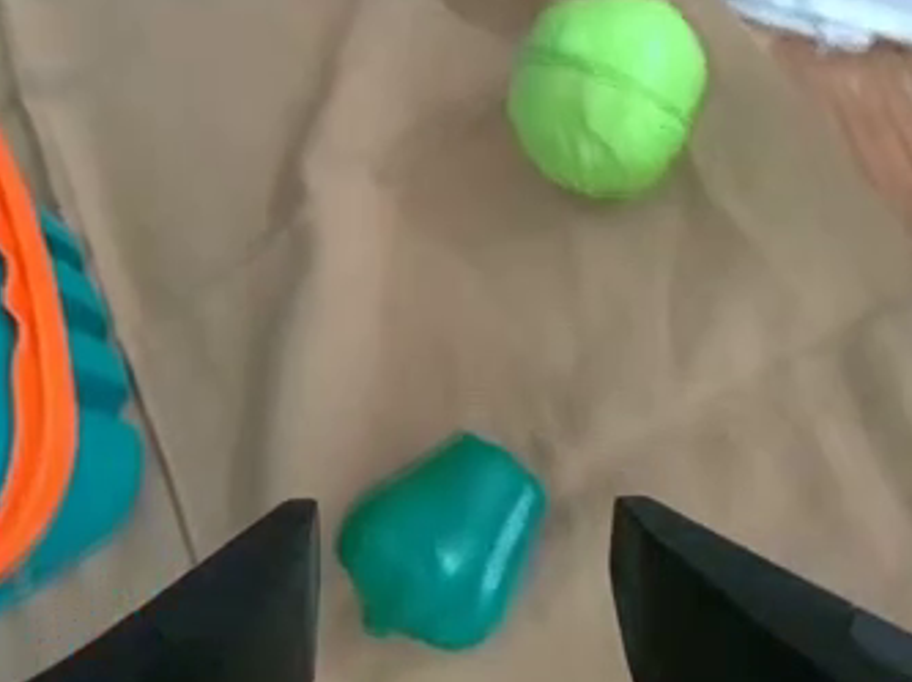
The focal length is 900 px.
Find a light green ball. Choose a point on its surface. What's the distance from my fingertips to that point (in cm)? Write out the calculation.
Where the fingertips would meet: pixel (474, 535), depth ≈ 10.9 cm
Light green ball: pixel (606, 89), depth ≈ 22.2 cm
Ahead = object depth - fingertip depth = 22.2 - 10.9 = 11.3 cm
Right of the fingertips ≈ 4.4 cm
Down from the fingertips ≈ -9.2 cm
Distance = √(ahead² + right² + down²) = √(11.3² + 4.4² + (-9.2)²) = 15.2 cm
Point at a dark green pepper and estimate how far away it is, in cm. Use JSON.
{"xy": [442, 546], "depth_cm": 21.6}
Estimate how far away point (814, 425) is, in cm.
22.6
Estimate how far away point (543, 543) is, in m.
0.246
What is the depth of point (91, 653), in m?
0.068
